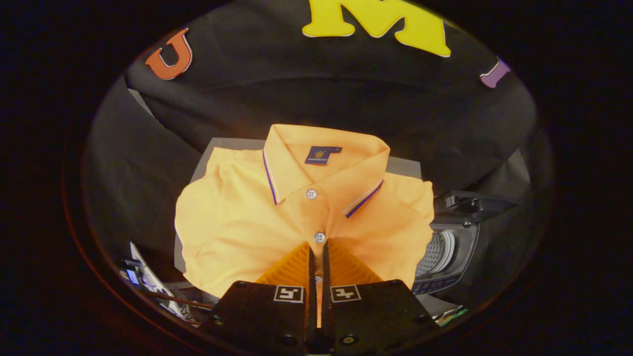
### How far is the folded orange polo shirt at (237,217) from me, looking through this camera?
I'd say 16.4 cm.

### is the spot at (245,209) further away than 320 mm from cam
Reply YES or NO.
NO

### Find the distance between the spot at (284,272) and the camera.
I'd estimate 8.4 cm.

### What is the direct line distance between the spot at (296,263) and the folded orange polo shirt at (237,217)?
~10.7 cm

